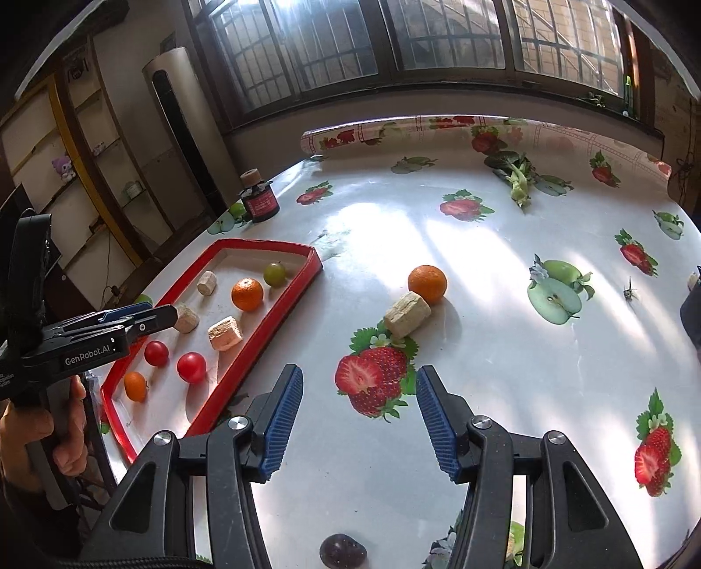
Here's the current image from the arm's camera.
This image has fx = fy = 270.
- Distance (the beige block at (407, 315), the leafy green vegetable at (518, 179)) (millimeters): 299
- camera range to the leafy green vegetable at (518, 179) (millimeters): 319
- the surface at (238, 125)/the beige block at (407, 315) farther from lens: surface at (238, 125)
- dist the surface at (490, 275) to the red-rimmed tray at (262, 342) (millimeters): 228
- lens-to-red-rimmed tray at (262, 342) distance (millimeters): 237
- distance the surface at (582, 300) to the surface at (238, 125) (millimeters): 2295
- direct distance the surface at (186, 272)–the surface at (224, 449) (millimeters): 360
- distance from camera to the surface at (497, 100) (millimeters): 805
